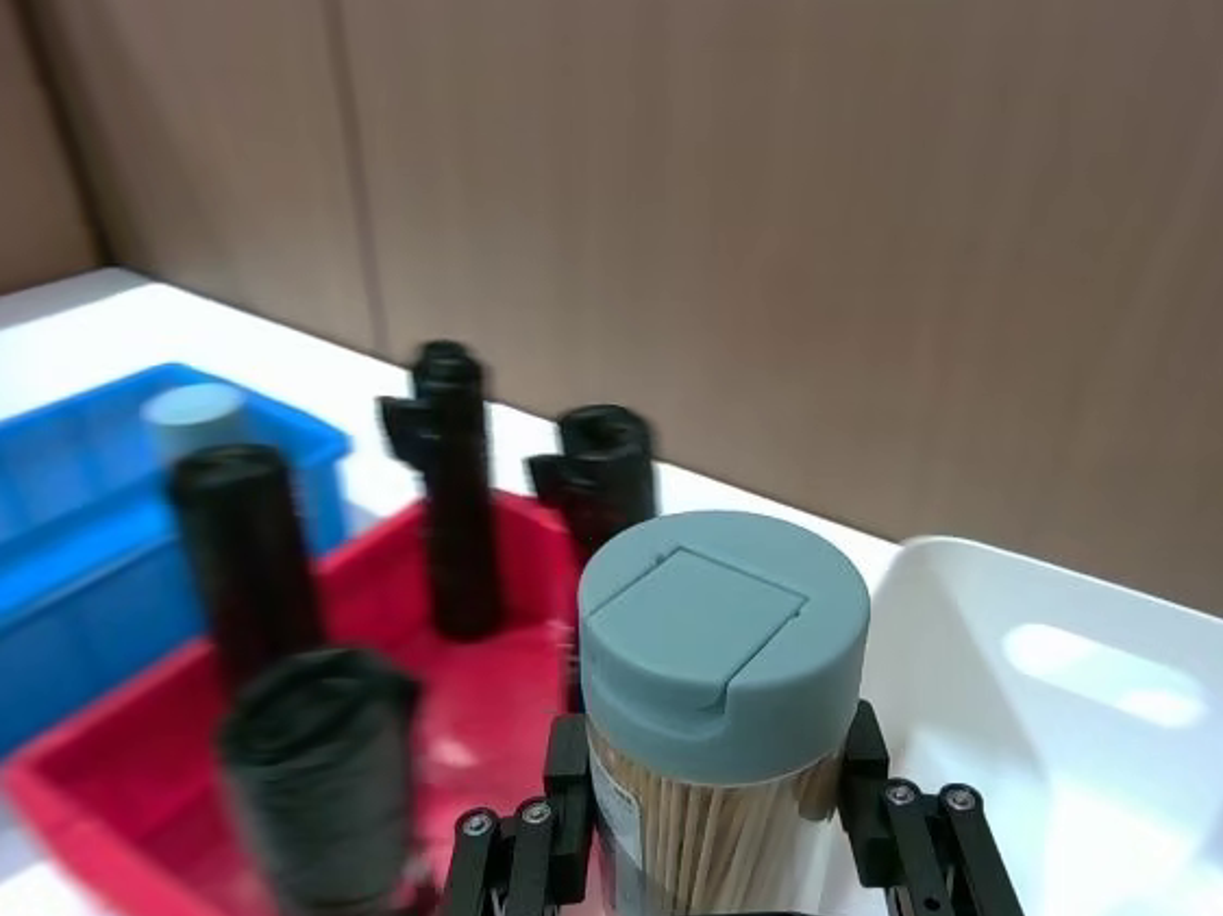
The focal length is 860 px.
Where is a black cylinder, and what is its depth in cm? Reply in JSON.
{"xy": [229, 490], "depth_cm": 29.5}
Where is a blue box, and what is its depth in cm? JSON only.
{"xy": [99, 599], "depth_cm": 38.9}
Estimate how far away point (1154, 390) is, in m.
0.45
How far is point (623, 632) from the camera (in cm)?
12.5
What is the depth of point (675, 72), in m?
0.50
